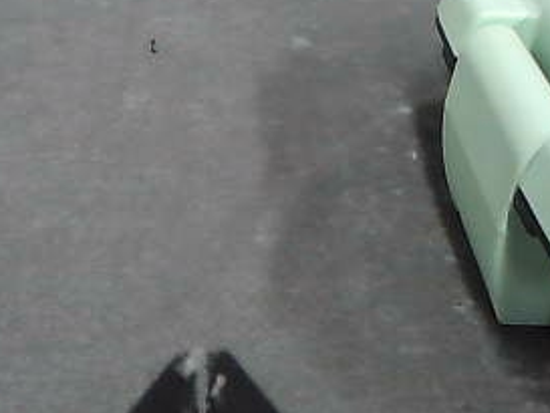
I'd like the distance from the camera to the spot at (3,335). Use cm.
Estimated at 28.7cm.
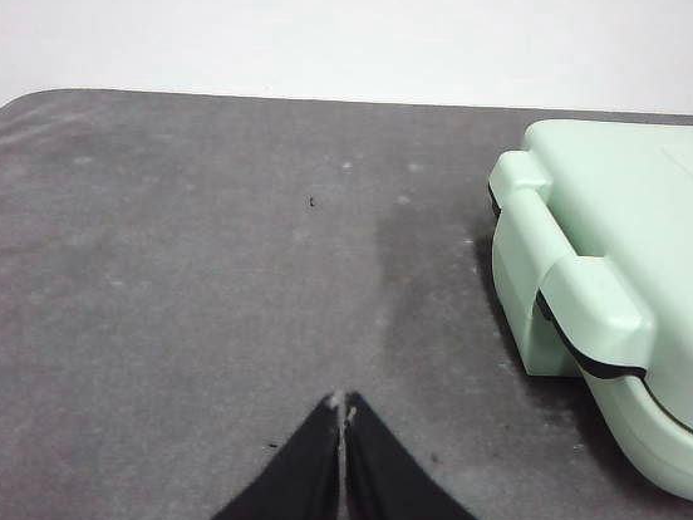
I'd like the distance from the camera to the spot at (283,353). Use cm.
Estimated at 30.9cm.
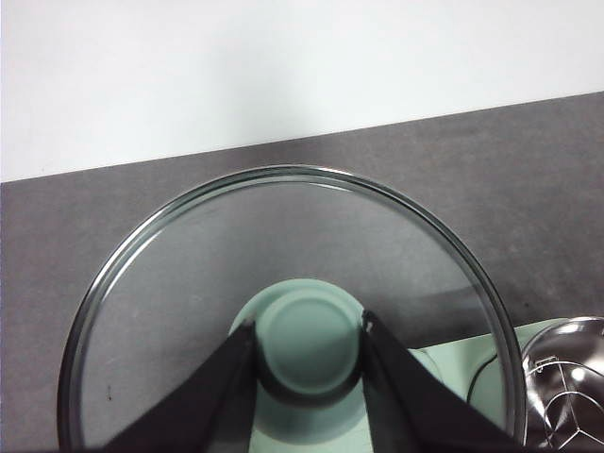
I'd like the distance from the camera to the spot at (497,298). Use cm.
Estimated at 15.8cm.
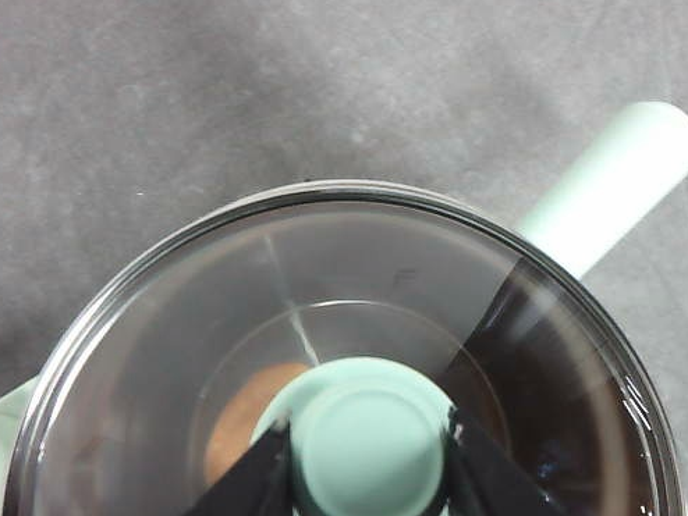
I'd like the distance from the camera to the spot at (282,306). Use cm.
Estimated at 18.7cm.
